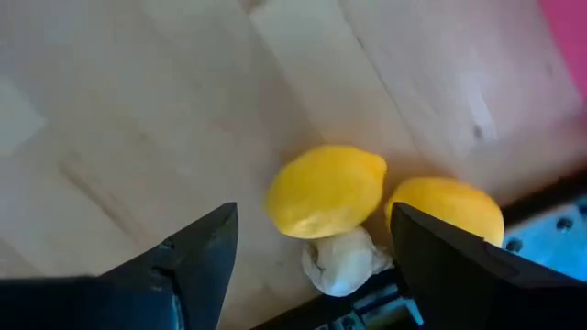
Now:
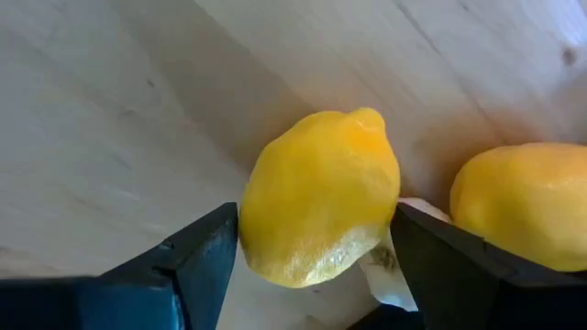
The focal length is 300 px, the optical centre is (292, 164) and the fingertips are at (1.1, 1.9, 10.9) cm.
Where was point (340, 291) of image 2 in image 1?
[294, 270]
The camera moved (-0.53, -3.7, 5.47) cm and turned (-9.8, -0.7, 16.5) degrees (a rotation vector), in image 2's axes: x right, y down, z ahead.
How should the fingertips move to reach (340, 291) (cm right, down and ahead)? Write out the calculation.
Match in image 1: (294, 270)
Lens distortion: small
Corrected for the turn = (294, 270) rotated by (9.8, 0.7, -16.5) degrees = (319, 211)
Shift in y = 211 - 291 = -80 px
Pixels from centre = 211 - 164 = 47 px
Depth = (focal length * move down - pixels from centre * move ahead) / shift = (300 * (-3.7) - 47 * 5.47) / (-80) = (-1110 - 257.09) / (-80) = -1367.09 / (-80) = 17.1 cm
Right of the camera = (x - centre x) * depth / focal length = (340 - 292) * 17.1 / 300 = 2.7 cm
Down from the camera = (y - centre y) * depth / focal length = (291 - 164) * 17.1 / 300 = 7.2 cm
From the fingertips = (right, down, depth) - fingertips = (2.7, 7.2, 17.1) - (1.1, 1.9, 10.9) = (1.6, 5.3, 6.2) cm
Would closing now pinch that exact spot? no
